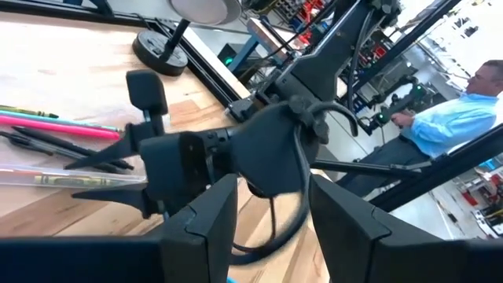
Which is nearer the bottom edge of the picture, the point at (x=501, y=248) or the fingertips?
The point at (x=501, y=248).
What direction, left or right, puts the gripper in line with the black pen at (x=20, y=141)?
Left.
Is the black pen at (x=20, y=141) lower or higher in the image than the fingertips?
Higher.
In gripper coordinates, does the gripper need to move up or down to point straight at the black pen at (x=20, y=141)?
Down.
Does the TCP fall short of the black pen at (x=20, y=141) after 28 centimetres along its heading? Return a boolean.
False
